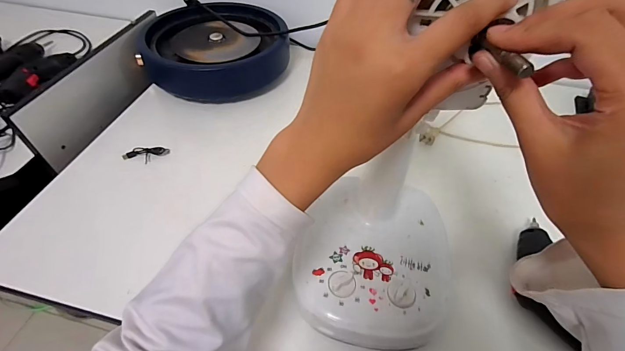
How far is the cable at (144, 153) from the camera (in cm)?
54.8
